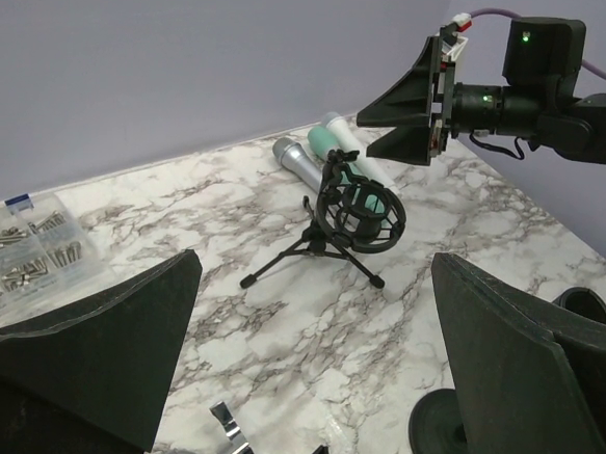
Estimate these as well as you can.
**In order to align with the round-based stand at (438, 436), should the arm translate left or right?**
right

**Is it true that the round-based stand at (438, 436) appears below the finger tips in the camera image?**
yes

